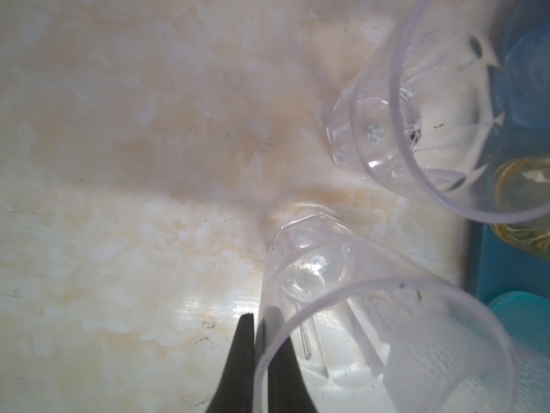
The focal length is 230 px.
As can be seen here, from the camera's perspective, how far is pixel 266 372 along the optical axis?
68mm

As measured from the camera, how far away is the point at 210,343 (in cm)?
17.0

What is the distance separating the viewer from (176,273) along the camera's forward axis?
160 millimetres

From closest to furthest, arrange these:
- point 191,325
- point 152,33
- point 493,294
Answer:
1. point 152,33
2. point 191,325
3. point 493,294

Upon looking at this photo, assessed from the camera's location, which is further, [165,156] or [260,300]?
[260,300]

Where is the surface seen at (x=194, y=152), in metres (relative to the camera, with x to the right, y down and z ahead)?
(-0.055, -0.034, 0.151)

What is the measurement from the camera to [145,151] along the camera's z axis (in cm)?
14.6

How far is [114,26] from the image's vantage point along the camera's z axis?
0.439 feet

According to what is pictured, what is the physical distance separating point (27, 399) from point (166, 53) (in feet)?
0.818

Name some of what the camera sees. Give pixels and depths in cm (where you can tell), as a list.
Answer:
- short clear faceted tumbler (316, 285)
- desk (67, 215): 14.5 cm
- teal-blue plastic tray (503, 282): 18.9 cm

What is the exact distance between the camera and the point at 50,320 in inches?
6.02

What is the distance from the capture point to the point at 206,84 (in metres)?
0.146

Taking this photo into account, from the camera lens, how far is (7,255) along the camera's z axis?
0.470ft

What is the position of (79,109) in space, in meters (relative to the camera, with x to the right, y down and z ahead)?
(-0.127, -0.059, 0.137)

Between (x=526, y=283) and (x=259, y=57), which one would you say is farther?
(x=526, y=283)

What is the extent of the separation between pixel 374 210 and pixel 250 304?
0.361 ft

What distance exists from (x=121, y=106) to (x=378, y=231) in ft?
0.636
